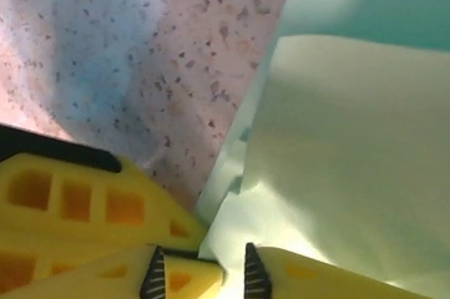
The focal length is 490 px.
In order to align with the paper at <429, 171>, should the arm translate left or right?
right

